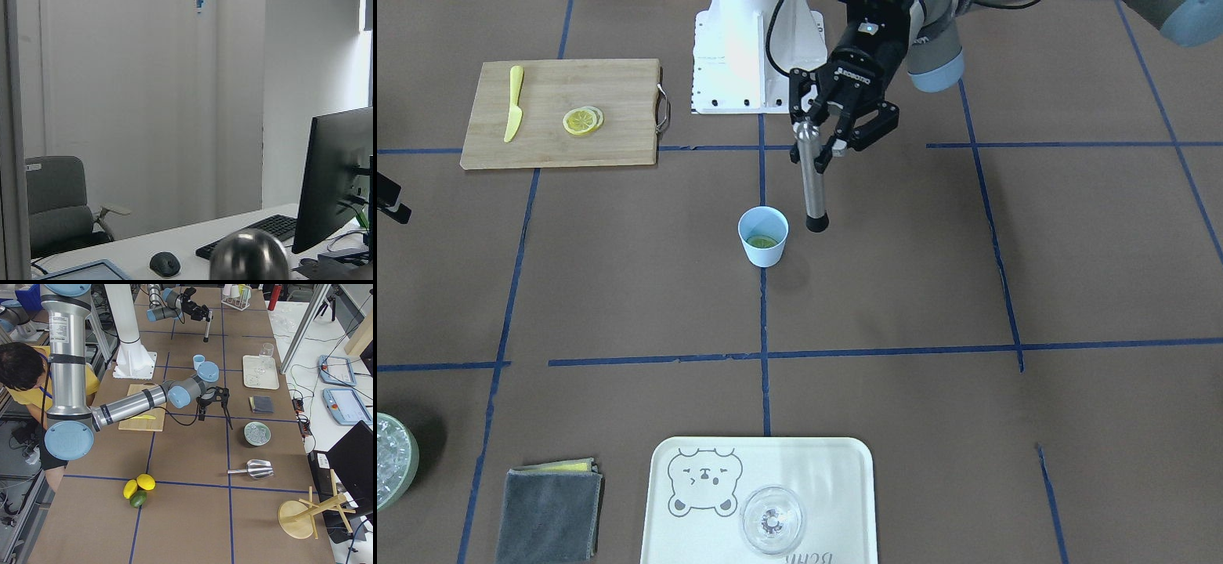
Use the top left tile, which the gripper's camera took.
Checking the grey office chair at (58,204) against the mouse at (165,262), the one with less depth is the mouse.
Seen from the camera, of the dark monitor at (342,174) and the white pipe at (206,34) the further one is the white pipe.
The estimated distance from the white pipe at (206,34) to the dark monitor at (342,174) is 1.78 metres.
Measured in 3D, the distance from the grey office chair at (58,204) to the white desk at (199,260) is 1.12 metres.
